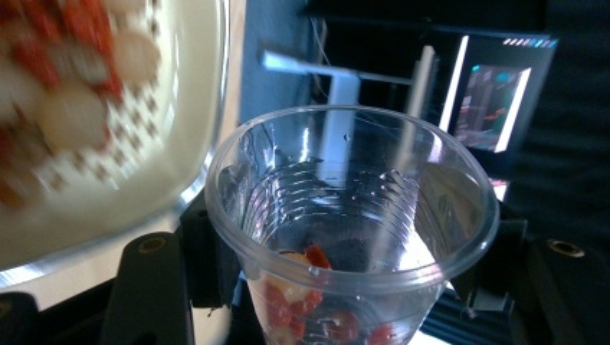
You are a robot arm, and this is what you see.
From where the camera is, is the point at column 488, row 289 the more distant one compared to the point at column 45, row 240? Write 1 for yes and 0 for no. 0
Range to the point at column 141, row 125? Roughly 0.16 metres.
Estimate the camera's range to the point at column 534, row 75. Roughly 1.24 metres.
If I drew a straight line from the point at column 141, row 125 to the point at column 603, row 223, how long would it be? Roughly 2.48 metres.
